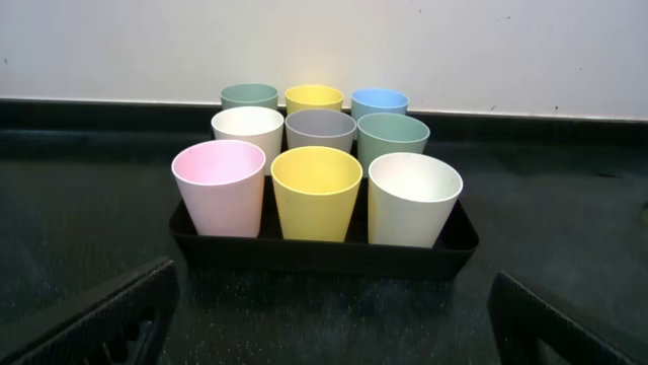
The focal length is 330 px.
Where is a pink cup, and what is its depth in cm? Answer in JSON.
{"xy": [217, 167], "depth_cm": 30.3}
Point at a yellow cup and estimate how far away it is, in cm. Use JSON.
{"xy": [316, 171], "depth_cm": 30.4}
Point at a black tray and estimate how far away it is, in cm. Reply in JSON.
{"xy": [268, 252], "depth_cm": 27.5}
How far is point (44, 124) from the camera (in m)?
0.479
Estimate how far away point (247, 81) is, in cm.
46.4
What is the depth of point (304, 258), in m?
0.278
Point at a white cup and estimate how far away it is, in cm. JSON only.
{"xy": [415, 181], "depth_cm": 29.8}
